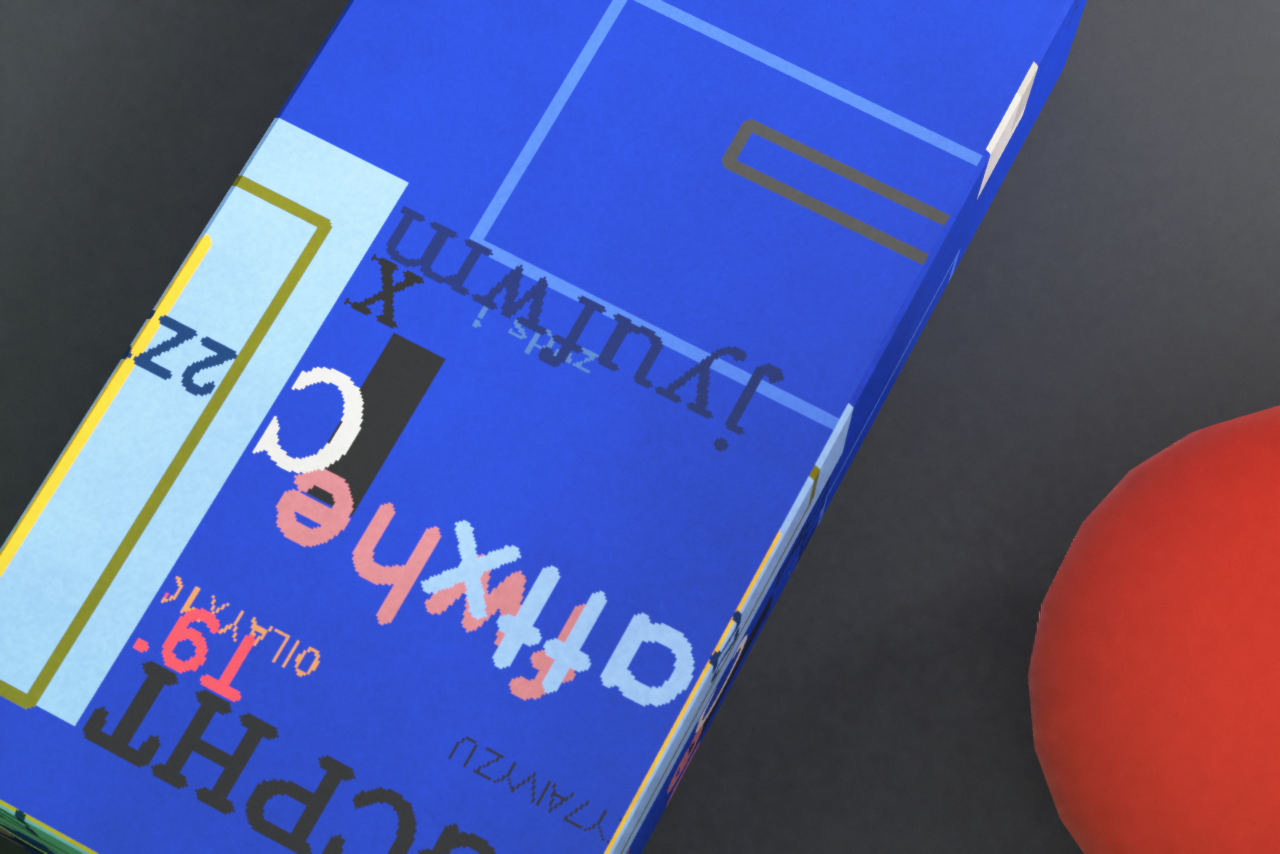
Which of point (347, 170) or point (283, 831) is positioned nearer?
point (283, 831)

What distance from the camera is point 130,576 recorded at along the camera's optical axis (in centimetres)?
36.1

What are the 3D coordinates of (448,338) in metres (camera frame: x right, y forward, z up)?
(-0.025, 0.372, 0.012)

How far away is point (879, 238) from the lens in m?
0.378

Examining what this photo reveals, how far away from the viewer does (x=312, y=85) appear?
384 millimetres

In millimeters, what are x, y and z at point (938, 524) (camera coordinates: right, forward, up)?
(43, 408, -14)

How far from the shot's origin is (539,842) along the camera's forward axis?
35.0 centimetres

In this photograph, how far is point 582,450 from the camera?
1.205 ft

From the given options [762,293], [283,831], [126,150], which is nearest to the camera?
[283,831]

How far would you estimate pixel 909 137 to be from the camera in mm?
383

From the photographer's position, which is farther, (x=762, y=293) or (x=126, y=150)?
(x=126, y=150)

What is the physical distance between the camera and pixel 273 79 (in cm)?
43.0

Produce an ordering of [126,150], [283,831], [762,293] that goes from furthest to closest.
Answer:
1. [126,150]
2. [762,293]
3. [283,831]

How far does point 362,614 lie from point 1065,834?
4.12 inches

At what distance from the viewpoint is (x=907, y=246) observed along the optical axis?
377mm

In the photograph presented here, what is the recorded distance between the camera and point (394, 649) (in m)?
0.358

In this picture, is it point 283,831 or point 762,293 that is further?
point 762,293

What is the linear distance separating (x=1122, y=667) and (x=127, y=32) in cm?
18.5

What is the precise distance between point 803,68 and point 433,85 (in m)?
0.050

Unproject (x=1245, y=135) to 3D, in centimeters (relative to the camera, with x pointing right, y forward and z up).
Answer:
(9.1, 42.9, 4.4)

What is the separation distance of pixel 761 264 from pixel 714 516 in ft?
0.116

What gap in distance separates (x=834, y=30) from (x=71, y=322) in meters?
0.120

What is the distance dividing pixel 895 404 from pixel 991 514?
0.021 metres
